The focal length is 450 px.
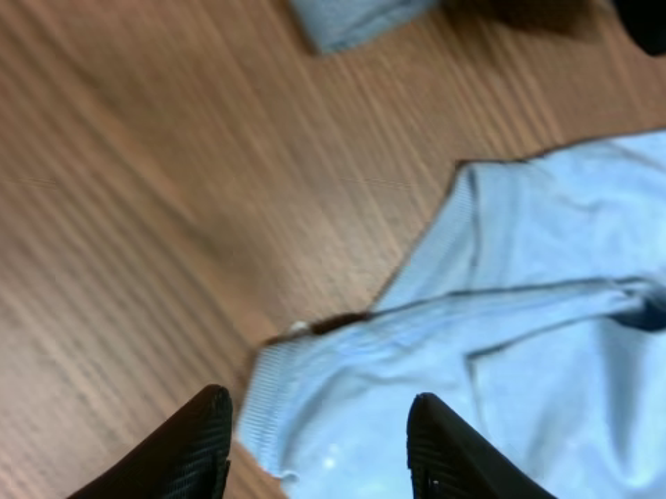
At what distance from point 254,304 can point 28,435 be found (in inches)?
4.18

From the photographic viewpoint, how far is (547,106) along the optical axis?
211 millimetres

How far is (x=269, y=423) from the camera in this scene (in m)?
0.200

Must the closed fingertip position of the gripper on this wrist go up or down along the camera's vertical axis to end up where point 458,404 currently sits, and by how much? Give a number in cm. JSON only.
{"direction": "down", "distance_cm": 4.1}

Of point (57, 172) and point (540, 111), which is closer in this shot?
point (57, 172)

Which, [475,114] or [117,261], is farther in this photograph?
[475,114]

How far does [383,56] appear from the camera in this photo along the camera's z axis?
0.193 metres

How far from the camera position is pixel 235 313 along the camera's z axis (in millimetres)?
192

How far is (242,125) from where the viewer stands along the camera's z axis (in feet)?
0.603

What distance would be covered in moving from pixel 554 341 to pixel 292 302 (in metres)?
0.133

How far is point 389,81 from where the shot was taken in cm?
19.4

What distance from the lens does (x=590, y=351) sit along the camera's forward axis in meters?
0.230

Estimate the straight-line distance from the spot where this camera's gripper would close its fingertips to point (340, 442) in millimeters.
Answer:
126

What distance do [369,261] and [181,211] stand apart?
0.083 meters

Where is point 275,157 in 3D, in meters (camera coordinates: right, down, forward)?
(-0.024, -0.038, 0.188)

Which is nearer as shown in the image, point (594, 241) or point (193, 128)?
point (193, 128)

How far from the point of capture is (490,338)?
218mm

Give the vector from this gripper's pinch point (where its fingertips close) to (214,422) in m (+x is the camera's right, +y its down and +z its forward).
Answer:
(-0.019, -0.003, -0.014)

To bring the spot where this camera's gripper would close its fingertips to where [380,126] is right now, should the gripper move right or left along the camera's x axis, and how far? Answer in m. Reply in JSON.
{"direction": "right", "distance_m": 0.024}

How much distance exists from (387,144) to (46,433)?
187 millimetres

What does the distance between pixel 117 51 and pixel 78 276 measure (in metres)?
0.089

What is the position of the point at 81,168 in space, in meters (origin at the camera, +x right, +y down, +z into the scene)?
(-0.099, -0.032, 0.173)

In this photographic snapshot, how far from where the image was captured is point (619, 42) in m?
0.215

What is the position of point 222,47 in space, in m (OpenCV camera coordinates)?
(-0.044, -0.081, 0.179)

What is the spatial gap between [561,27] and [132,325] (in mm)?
232
